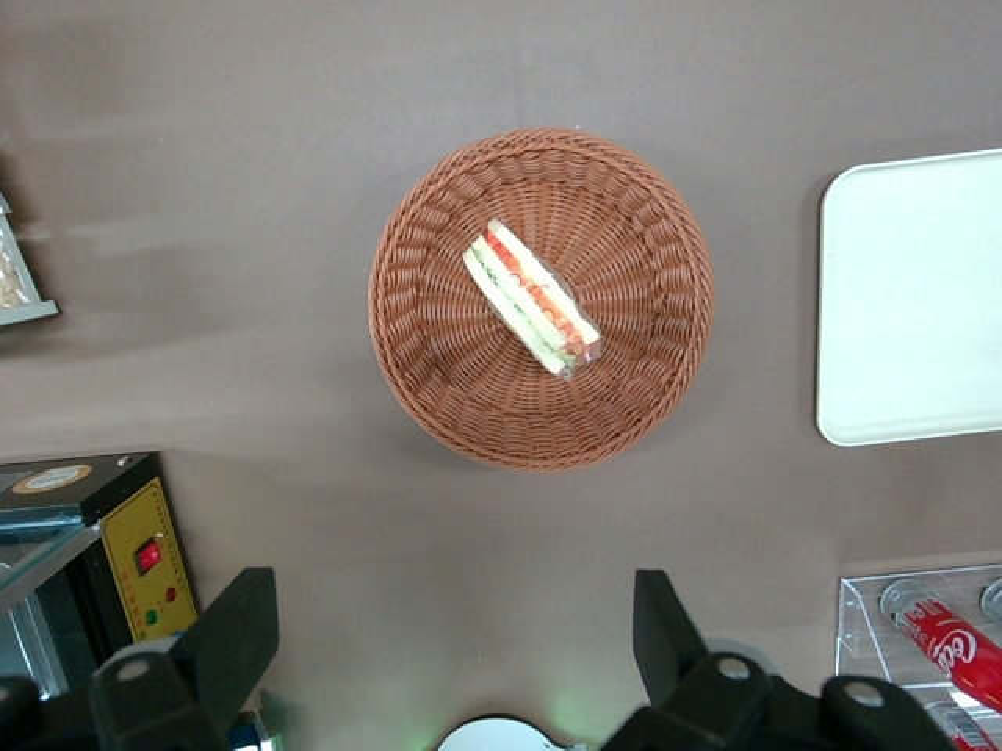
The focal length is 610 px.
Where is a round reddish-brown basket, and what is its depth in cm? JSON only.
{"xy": [423, 376], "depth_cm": 55.8}
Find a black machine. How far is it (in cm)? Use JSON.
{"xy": [94, 548], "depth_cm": 50.3}
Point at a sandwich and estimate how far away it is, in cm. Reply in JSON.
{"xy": [533, 298], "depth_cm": 47.6}
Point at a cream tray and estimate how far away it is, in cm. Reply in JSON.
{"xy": [916, 298], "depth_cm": 56.6}
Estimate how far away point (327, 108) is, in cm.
52.6
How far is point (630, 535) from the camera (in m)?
0.638
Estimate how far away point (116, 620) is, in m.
0.523
